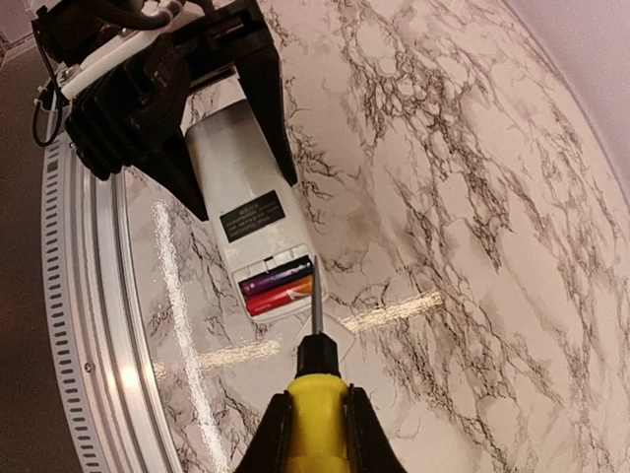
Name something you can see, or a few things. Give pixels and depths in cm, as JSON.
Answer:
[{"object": "batteries", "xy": [281, 286], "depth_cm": 19.2}, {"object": "yellow-handled screwdriver", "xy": [317, 408], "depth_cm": 8.1}]

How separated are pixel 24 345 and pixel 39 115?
1.057 ft

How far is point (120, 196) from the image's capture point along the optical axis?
34.5cm

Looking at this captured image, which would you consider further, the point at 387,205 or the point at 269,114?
the point at 387,205

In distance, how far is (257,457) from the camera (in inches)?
2.38

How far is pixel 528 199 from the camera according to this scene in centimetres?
37.0

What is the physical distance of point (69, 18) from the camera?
264 mm

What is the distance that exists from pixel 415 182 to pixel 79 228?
38.9cm

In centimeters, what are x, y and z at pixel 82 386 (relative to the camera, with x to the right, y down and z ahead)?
(-24.1, 16.3, 28.3)

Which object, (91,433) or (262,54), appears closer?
(262,54)

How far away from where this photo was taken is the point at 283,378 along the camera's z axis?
0.30m

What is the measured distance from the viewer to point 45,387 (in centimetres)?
27.8

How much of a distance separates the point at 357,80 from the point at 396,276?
25.0 centimetres

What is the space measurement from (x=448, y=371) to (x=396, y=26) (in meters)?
0.48

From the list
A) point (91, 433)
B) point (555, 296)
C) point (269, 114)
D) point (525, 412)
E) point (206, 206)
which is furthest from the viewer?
point (555, 296)

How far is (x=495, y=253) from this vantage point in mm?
347

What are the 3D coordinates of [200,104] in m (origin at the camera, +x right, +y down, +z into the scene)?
(-0.131, -0.158, 0.383)

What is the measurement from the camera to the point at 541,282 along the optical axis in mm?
341
